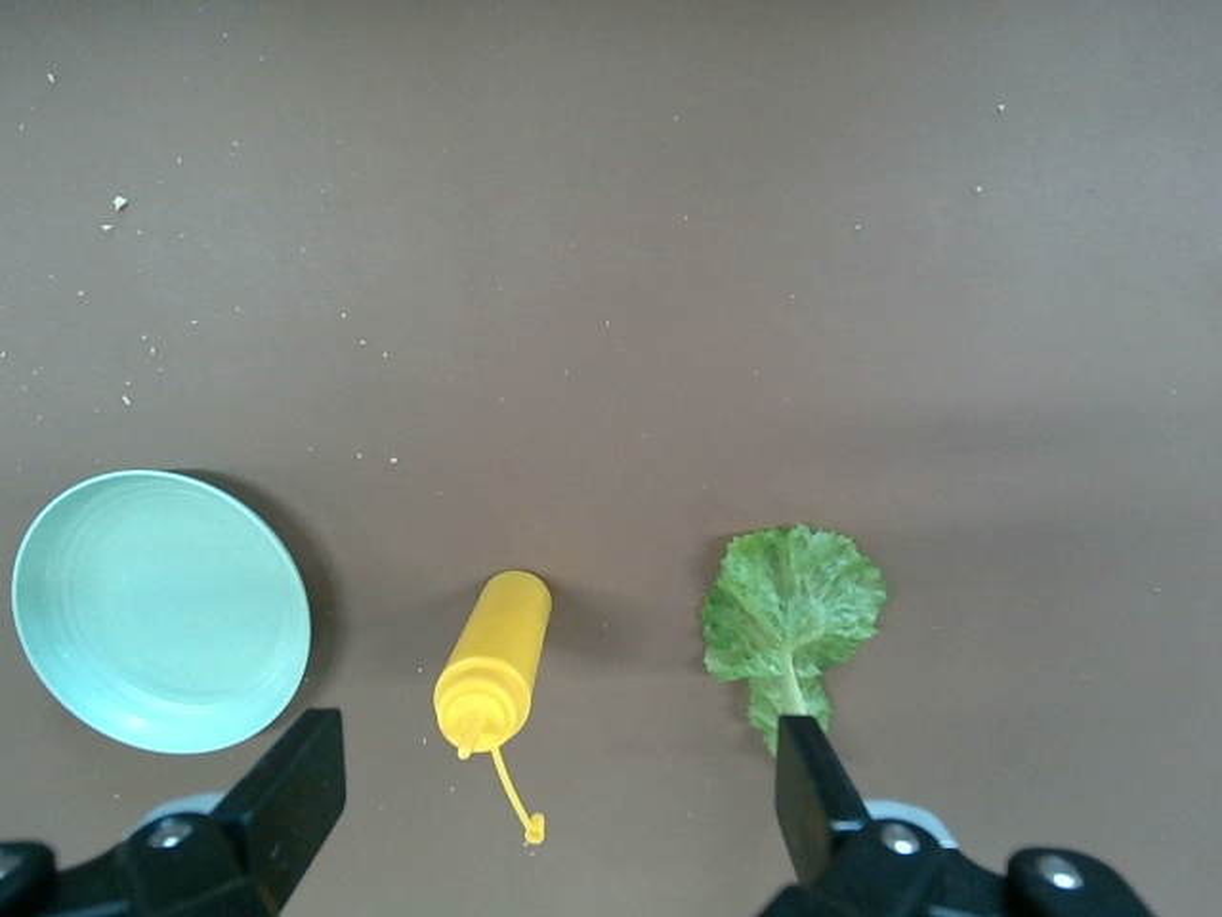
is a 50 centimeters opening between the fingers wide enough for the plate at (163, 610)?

Yes.

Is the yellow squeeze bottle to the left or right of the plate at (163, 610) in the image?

right

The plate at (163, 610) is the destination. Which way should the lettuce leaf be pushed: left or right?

left

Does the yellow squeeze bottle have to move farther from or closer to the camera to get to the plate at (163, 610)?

farther

